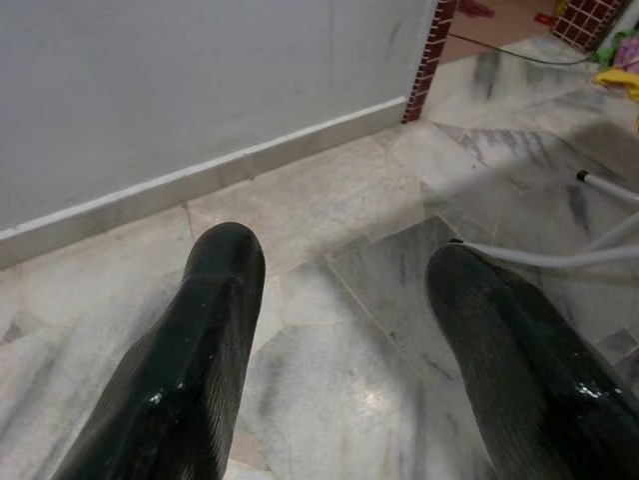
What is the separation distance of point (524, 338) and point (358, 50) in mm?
996

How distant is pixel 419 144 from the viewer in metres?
1.169

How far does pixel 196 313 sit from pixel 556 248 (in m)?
1.096

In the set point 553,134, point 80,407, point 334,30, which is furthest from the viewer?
point 553,134

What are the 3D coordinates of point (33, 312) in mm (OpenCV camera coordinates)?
(-566, 145, 795)

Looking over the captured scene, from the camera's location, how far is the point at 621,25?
57.84 inches

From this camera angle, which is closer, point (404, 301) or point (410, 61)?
point (404, 301)

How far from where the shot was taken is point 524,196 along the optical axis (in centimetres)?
108.1

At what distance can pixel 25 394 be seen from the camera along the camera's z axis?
2.317ft

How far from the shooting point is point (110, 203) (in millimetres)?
868

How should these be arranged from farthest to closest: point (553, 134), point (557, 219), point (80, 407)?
1. point (553, 134)
2. point (557, 219)
3. point (80, 407)

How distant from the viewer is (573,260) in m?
0.785

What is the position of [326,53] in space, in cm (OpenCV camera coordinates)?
(1.3, -41.5, 90.5)

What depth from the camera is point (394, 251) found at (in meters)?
0.949

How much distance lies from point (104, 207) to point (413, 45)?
83.9cm

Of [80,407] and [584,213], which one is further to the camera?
[584,213]

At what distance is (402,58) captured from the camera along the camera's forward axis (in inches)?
41.32

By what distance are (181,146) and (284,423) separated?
0.597 meters

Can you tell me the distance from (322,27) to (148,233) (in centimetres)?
59.1

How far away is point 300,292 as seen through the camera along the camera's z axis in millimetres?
871

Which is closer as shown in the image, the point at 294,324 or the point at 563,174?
the point at 294,324

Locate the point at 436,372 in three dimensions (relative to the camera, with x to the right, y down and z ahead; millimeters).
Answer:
(229, 264, 802)

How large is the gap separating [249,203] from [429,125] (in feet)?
2.007
